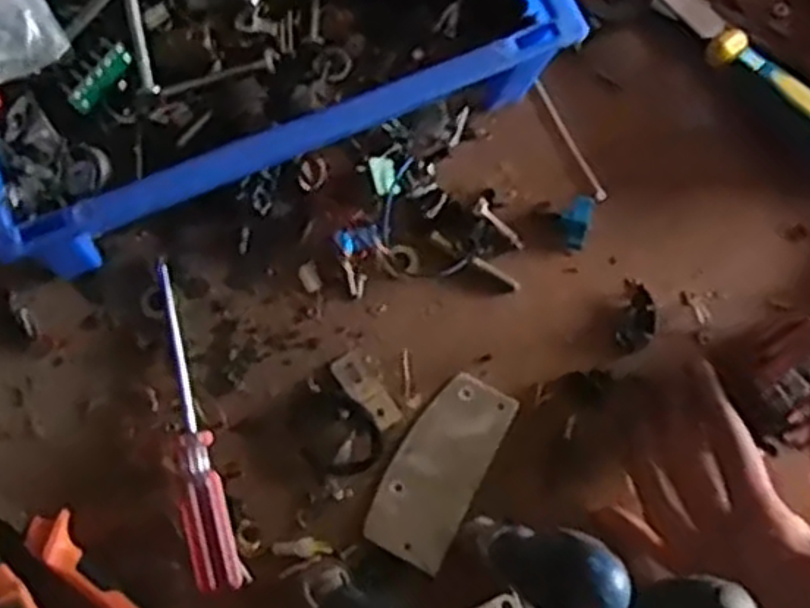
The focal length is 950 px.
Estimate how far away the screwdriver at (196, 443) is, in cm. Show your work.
Edge pixels: (157, 258), (242, 586)
Real size parallel to the image plane ≈ 17.7 cm
Apparent size = √((242 - 157)² + (586 - 258)²) = 339 px
Distance from the camera = focal length · real size / apparent size = 950 · 17.7 / 339 = 49.6 cm
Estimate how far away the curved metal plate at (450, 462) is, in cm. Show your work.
Edge pixels: (482, 381), (393, 555)
Real size parallel to the image plane ≈ 10.3 cm
Apparent size = √((482 - 393)² + (555 - 381)²) = 195 px
Distance from the camera = focal length · real size / apparent size = 950 · 10.3 / 195 = 50.2 cm
